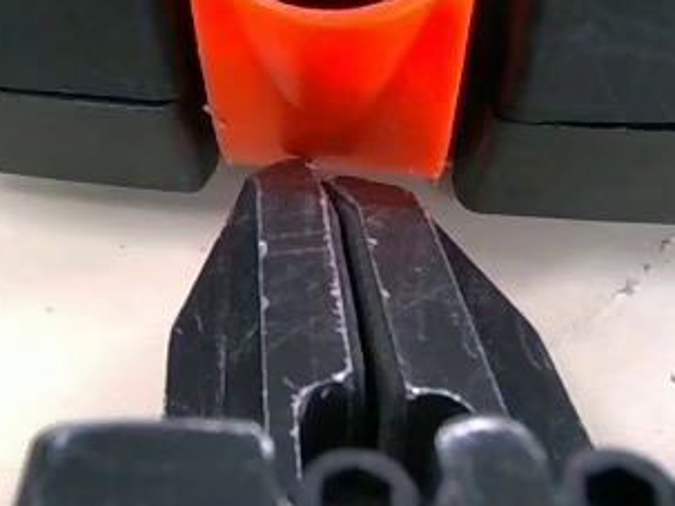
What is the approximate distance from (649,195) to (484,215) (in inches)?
0.94

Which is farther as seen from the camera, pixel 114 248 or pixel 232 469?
pixel 114 248

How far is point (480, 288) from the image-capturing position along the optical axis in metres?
0.075

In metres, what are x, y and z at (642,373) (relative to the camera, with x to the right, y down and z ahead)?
(0.039, 0.015, 0.118)

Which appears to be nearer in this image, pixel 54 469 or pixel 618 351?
pixel 54 469

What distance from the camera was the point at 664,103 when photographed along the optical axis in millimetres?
92

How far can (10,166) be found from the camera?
12.0cm

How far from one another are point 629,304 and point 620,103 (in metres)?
0.039

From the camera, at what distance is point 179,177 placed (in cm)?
11.4

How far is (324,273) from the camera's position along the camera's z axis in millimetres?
72

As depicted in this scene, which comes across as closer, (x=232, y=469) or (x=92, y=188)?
(x=232, y=469)

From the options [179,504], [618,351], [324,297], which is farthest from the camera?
[618,351]

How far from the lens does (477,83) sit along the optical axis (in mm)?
97

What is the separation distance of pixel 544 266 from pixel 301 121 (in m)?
0.047

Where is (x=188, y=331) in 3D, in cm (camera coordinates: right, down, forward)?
(-1.2, 0.6, 6.9)

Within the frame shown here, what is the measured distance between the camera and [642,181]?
0.107 meters

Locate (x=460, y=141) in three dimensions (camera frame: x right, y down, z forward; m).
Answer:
(0.015, -0.014, 0.108)

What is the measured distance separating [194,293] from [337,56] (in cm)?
2.6

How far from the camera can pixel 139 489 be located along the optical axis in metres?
0.047

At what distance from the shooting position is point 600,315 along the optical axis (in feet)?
0.397

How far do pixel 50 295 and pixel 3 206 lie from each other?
0.70 inches

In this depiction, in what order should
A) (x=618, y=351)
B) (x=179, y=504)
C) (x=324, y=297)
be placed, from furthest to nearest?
1. (x=618, y=351)
2. (x=324, y=297)
3. (x=179, y=504)
